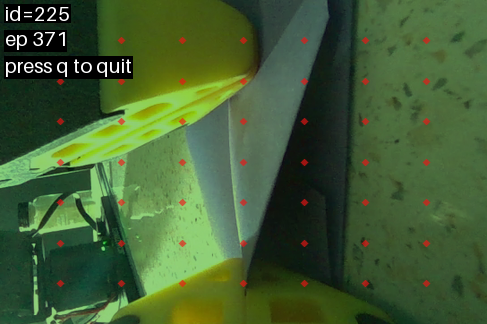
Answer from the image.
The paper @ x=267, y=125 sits 4 centimetres from the gripper's fingertips.
